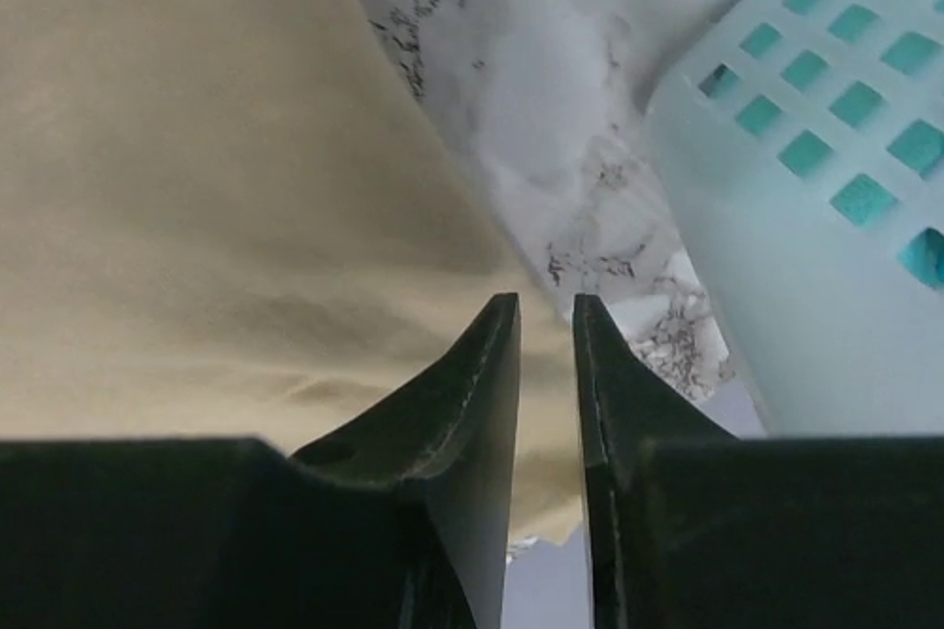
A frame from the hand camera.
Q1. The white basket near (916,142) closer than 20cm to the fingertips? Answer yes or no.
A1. Yes

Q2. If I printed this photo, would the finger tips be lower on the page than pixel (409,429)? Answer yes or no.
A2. No.

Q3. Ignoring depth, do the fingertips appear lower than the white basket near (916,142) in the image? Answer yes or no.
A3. Yes.

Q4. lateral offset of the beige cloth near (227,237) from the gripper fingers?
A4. Approximately 0.053m to the left.

